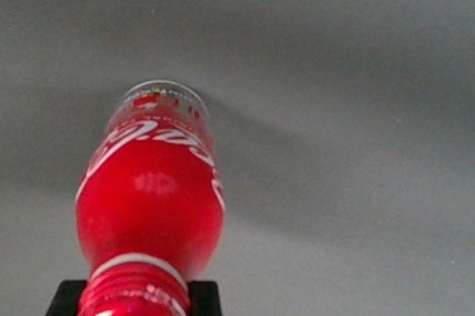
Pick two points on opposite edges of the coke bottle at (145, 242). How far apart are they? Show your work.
Real span ≈ 4.2 cm
Edges: (78, 242), (217, 243)
Span in pixels = sqrt((217 - 78)^2 + (243 - 242)^2) = 139 px
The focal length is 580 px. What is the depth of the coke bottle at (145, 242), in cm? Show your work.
Distance = focal length * real span / span in pixels = 580 * 4.2 / 139 = 17.5 cm
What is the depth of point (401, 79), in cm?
29.7
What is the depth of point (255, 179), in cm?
31.0
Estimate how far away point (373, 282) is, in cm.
32.5
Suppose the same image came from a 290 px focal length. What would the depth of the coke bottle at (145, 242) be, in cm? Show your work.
Distance = focal length * real span / span in pixels = 290 * 4.2 / 139 = 8.8 cm
